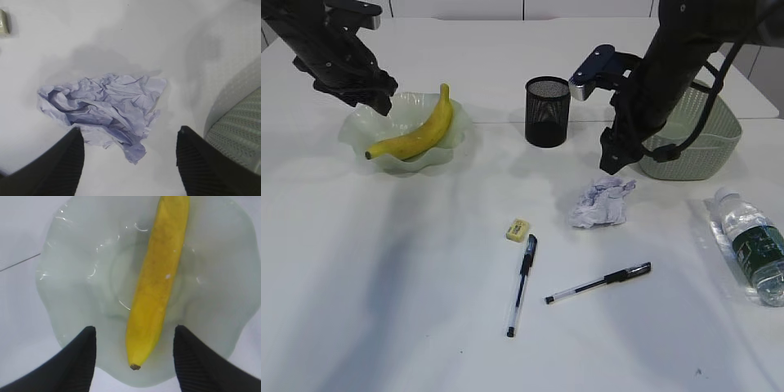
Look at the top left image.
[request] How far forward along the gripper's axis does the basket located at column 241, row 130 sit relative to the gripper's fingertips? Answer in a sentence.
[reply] Depth-wise, along the approach, the basket located at column 241, row 130 lies in front of the fingers by 5.0cm.
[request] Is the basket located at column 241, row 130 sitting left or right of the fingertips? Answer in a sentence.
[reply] The basket located at column 241, row 130 lies to the gripper's right.
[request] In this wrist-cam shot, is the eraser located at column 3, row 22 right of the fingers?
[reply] Nope.
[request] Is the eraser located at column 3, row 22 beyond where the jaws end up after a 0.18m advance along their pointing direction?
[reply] Nope.
